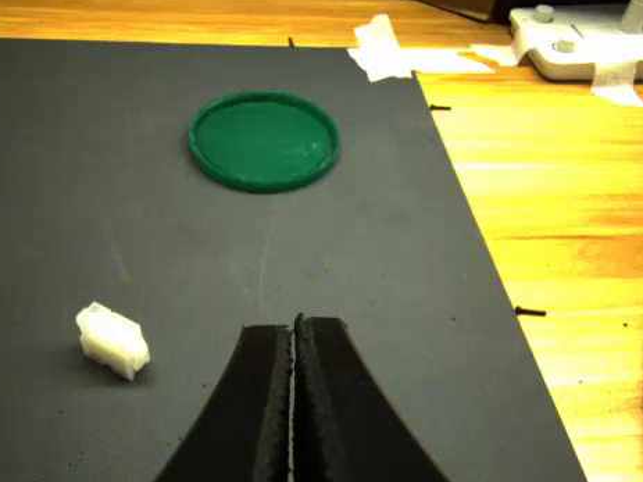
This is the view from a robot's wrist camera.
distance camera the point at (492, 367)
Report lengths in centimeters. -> 34.6 cm
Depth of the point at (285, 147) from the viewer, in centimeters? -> 43.7 cm
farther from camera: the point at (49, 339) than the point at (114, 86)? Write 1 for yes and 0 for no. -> 0
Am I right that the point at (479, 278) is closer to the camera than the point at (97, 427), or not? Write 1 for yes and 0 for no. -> 0
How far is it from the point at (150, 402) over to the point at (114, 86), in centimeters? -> 21.7 cm
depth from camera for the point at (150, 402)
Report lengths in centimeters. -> 32.1 cm
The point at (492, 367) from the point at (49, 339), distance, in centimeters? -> 18.1 cm
